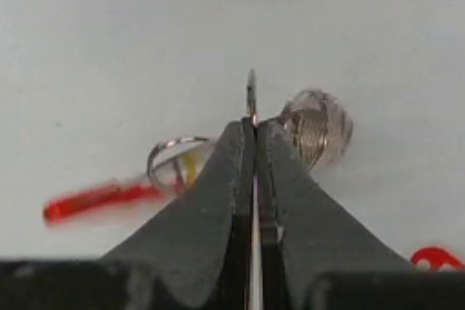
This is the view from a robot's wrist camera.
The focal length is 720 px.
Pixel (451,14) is 0 cm above the tabletop.
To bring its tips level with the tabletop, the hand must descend 15 cm.
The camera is 30 cm above the tabletop.
